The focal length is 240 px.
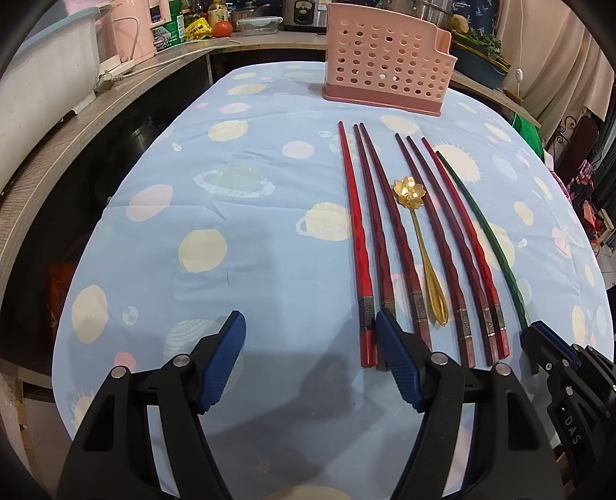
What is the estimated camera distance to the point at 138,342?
0.362ft

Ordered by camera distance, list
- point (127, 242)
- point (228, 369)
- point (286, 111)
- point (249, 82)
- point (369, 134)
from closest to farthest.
1. point (228, 369)
2. point (127, 242)
3. point (369, 134)
4. point (286, 111)
5. point (249, 82)

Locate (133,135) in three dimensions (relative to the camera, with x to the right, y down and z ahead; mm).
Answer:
(-369, -239, 352)

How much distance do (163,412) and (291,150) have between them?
0.214 m

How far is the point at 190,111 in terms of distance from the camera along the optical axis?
265 mm

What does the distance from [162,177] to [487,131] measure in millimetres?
479

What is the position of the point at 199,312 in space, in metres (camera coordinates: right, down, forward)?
(-0.064, 0.037, 0.125)

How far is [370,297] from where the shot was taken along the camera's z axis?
13.3 centimetres

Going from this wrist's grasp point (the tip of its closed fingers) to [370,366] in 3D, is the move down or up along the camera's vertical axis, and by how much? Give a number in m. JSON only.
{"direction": "down", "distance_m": 0.028}

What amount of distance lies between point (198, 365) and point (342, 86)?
0.335 m

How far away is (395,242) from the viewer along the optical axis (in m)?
0.156

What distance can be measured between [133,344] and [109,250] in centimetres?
8.5

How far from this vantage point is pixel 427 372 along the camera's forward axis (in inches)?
2.70

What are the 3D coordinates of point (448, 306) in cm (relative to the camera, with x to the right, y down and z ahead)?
(9.1, 3.7, 13.1)

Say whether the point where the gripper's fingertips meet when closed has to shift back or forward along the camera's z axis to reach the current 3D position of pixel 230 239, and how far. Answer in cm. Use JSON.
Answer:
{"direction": "forward", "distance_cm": 2.2}

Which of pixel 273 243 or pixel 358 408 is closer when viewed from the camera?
pixel 358 408

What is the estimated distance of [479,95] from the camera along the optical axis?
0.473m

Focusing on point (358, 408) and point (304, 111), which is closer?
point (358, 408)

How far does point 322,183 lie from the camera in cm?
18.3

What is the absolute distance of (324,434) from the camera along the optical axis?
0.093 m

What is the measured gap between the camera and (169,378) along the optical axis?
0.199 feet

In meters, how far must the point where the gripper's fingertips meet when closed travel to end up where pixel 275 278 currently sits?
0.027

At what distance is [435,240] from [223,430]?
0.606 ft

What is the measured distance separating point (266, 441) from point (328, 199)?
0.535 feet

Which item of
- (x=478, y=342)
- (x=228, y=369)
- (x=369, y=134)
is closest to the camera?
(x=228, y=369)

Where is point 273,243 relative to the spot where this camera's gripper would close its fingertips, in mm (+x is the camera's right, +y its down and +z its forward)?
(-23, -39, 21)

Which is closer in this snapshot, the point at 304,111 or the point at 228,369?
the point at 228,369
